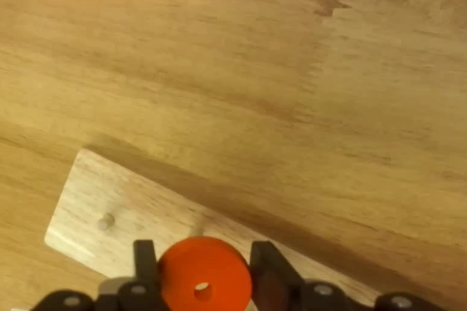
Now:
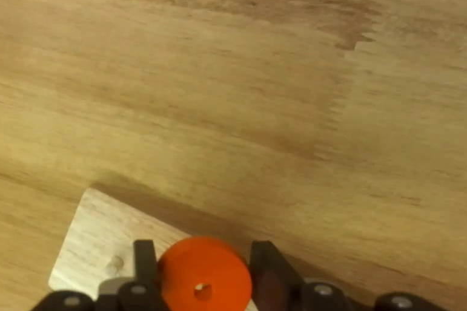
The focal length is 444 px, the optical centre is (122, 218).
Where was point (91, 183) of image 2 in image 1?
[84, 145]
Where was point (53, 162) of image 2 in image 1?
[49, 125]
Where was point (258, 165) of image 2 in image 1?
[241, 127]
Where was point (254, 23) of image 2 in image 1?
out of view
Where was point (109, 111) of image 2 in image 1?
[102, 76]
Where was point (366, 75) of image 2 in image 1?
[342, 40]
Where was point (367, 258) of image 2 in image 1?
[342, 215]
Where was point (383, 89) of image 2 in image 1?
[358, 54]
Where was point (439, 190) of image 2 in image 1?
[409, 149]
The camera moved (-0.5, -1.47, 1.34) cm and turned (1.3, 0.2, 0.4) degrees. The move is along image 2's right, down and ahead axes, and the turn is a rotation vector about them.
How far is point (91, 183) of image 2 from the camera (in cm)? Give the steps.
In image 1: (84, 145)
Lens distortion: small
With the camera's turn undone = (84, 145) rotated by (-1.3, -0.2, -0.4) degrees = (82, 156)
Parallax in y = 156 - 183 = -27 px
Pixels from centre = 156 - 218 = -62 px
Depth = (focal length * move down - pixels from centre * move ahead) / parallax = (444 * (-1.47) - (-62) * 1.34) / (-27) = (-652.68 - (-83.08)) / (-27) = -569.6 / (-27) = 21.1 cm
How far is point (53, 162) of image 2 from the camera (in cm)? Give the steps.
In image 1: (49, 125)
Lens distortion: small
With the camera's turn undone = (49, 125) rotated by (-1.3, -0.2, -0.4) degrees = (47, 136)
Parallax in y = 136 - 162 = -26 px
Pixels from centre = 136 - 218 = -82 px
Depth = (focal length * move down - pixels from centre * move ahead) / parallax = (444 * (-1.47) - (-82) * 1.34) / (-26) = (-652.68 - (-109.88)) / (-26) = -542.8 / (-26) = 20.9 cm
